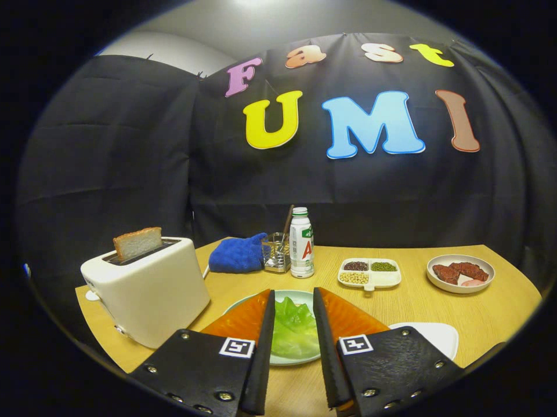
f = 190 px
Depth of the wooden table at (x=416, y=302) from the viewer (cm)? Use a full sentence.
The wooden table at (x=416, y=302) lies at roughly 26.4cm from the camera.
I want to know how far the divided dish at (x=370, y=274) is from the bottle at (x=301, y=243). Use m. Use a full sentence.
The straight-line distance between the divided dish at (x=370, y=274) and the bottle at (x=301, y=243) is 0.200m.
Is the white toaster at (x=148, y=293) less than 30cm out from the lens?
yes
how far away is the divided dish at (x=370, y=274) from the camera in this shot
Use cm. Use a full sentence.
From the lens, the divided dish at (x=370, y=274) is about 41.0cm away.
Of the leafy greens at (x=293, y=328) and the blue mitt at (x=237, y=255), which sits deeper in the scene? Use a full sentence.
In this photo, of the leafy greens at (x=293, y=328) and the blue mitt at (x=237, y=255), the more distant one is the blue mitt.
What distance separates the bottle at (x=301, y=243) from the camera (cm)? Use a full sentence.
In this image, the depth of the bottle at (x=301, y=243) is roughly 45.9cm.
